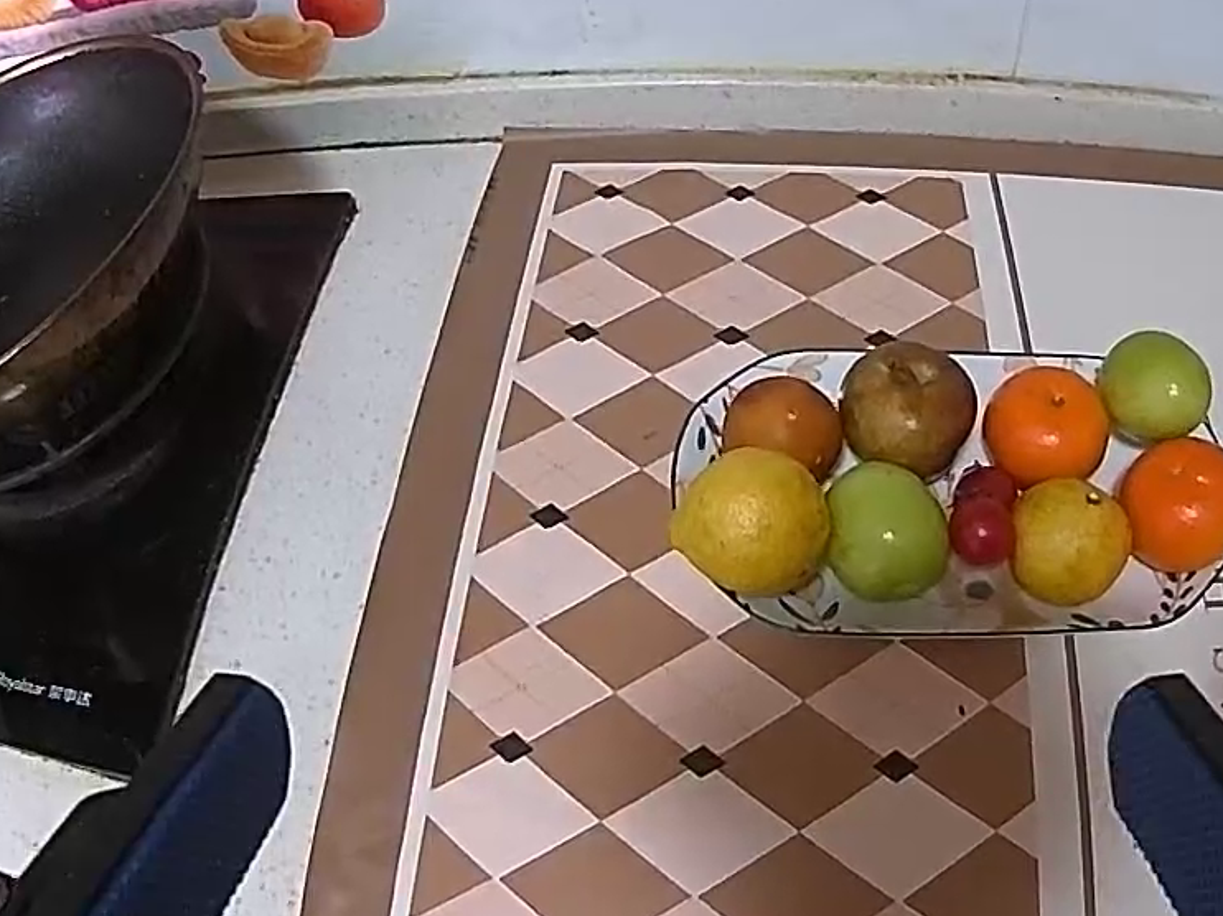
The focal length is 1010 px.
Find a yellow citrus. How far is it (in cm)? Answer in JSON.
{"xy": [752, 523], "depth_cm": 40.1}
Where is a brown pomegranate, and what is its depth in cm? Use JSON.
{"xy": [909, 407], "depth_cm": 44.9}
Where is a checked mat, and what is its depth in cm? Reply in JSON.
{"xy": [686, 832], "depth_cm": 39.6}
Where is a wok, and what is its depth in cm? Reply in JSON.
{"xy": [2, 239], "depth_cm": 54.6}
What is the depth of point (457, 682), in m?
0.441
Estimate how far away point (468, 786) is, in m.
0.411
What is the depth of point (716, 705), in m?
0.431
